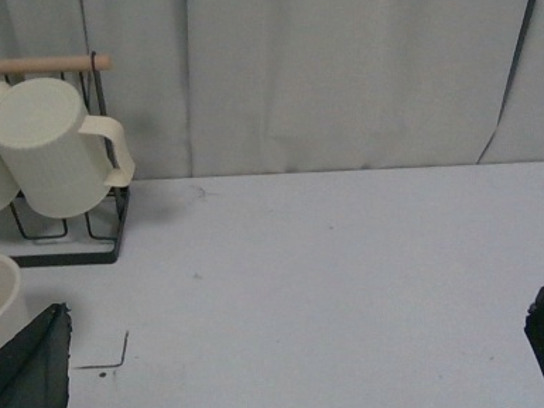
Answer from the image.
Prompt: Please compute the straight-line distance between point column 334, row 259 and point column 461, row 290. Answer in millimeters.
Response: 112 millimeters.

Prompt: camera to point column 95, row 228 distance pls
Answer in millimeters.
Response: 543 millimeters.

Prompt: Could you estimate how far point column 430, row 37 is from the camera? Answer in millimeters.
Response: 560 millimeters.

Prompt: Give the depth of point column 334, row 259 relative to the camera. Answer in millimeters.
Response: 529 millimeters.

